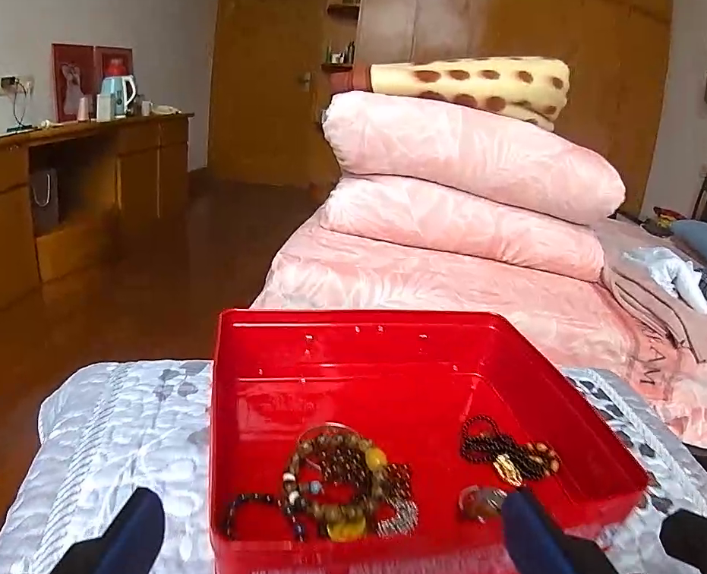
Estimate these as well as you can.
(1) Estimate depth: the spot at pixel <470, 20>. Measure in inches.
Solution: 113.5
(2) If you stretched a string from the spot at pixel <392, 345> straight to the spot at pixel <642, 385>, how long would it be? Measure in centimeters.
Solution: 65.2
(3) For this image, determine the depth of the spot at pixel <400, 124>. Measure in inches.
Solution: 35.0
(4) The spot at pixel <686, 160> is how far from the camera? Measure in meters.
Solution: 2.498
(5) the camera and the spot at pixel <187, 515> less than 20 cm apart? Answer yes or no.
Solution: no
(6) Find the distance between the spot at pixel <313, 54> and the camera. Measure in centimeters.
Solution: 351.4
